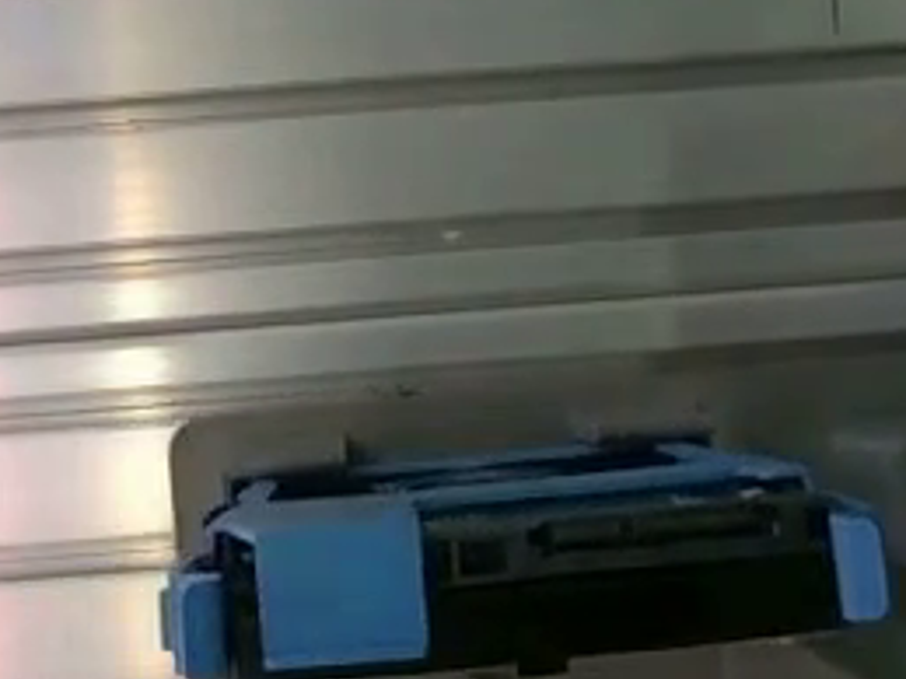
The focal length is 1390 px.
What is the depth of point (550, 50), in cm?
38.4
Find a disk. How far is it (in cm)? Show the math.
Pixel: (536, 568)
Opposite edges: (168, 590), (879, 530)
Apparent span = sqrt((879 - 168)^2 + (590 - 530)^2) = 714 px
Physical span ≈ 11.0 cm
Distance = focal length * physical span / apparent span = 1390 * 11.0 / 714 = 21.4 cm
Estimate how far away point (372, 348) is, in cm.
38.0
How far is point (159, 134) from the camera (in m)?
0.381
